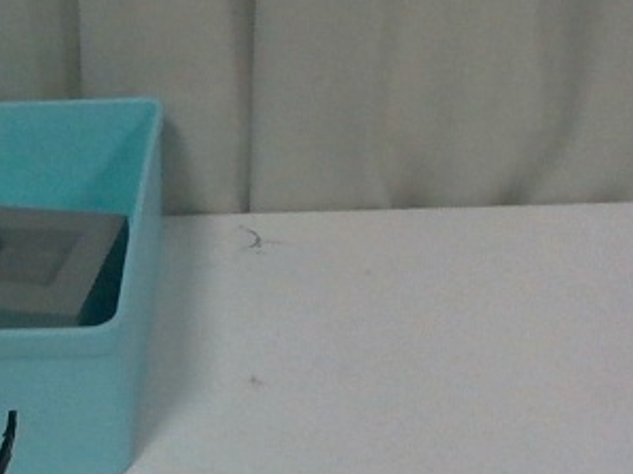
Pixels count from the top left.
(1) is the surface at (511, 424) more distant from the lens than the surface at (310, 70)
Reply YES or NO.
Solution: NO.
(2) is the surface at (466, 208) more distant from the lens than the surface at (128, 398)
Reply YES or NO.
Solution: YES.
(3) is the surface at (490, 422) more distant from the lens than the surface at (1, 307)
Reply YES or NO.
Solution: YES.
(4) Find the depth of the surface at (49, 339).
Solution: Roughly 0.351 metres.
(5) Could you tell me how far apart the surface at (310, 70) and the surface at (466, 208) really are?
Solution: Roughly 0.170 metres.
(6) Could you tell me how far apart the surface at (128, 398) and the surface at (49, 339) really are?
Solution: Roughly 0.061 metres.
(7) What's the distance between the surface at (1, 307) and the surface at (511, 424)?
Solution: Roughly 0.271 metres.
